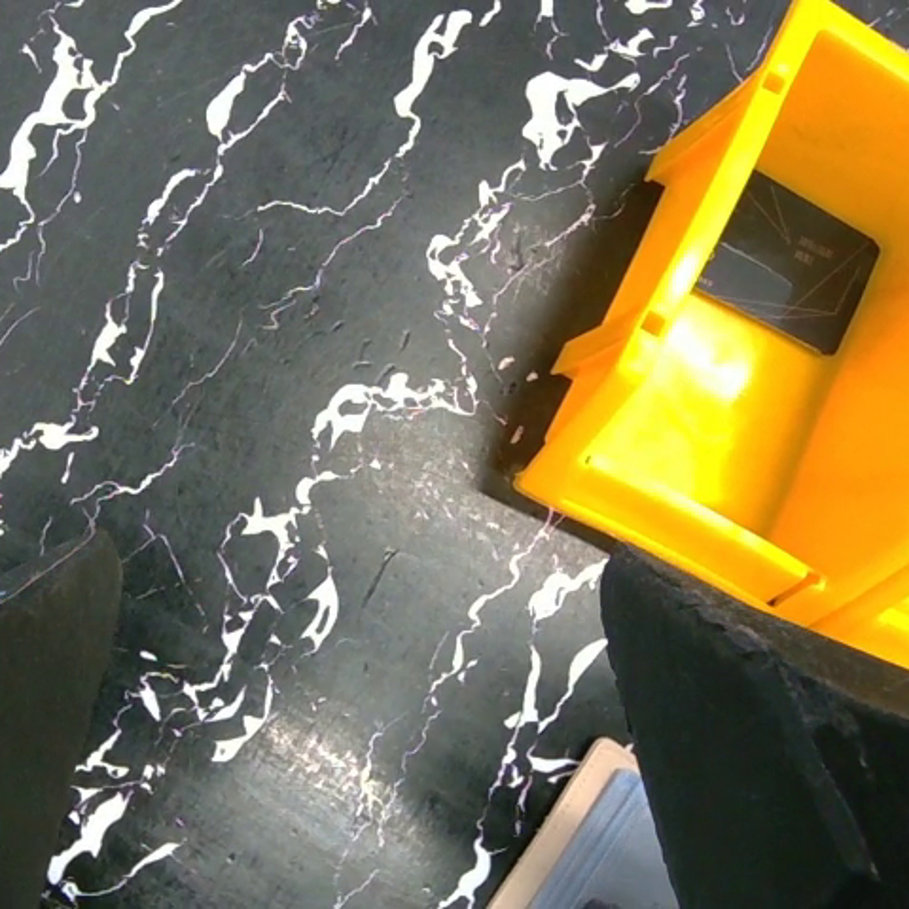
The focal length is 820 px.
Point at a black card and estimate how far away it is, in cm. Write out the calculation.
Position in the image: (790, 264)
Endpoints: (763, 323), (821, 208)
Apparent span = sqrt((821 - 763)^2 + (323 - 208)^2) = 129 px
Real span ≈ 5.5 cm
Distance from the camera = focal length * real span / apparent span = 820 * 5.5 / 129 = 35.0 cm
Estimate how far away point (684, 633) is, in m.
0.110
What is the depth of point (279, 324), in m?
0.310
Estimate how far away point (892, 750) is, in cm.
6.7
